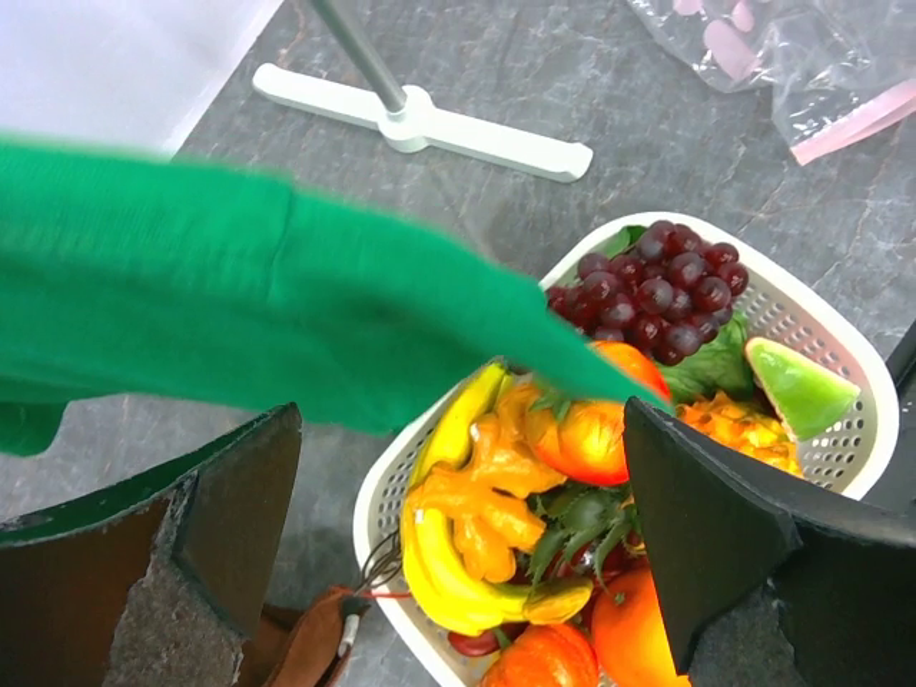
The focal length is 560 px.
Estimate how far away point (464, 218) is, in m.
0.533
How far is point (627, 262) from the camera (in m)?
0.356
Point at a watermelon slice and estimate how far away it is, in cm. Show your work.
Pixel: (809, 397)
Edges: (778, 412), (808, 359)
Size in pixels = sqrt((808 - 778)^2 + (412 - 359)^2) = 61 px
Real size: about 3.4 cm
Distance = focal length * real size / size in pixels = 560 * 3.4 / 61 = 31.2 cm
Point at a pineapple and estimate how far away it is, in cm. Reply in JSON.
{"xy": [733, 422], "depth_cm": 31.5}
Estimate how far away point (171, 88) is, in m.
0.606
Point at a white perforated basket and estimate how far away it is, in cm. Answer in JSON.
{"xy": [845, 461], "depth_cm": 36.1}
